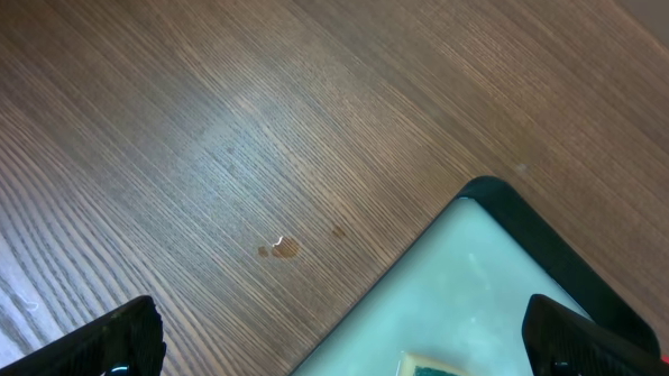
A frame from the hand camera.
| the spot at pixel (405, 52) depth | 32.8cm |
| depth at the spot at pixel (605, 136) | 33.4cm |
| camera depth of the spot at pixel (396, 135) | 30.9cm |
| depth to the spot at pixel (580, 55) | 35.2cm |
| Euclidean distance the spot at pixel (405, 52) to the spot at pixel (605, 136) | 20.5cm |
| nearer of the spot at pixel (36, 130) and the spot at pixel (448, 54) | the spot at pixel (36, 130) |
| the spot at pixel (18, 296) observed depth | 24.8cm |
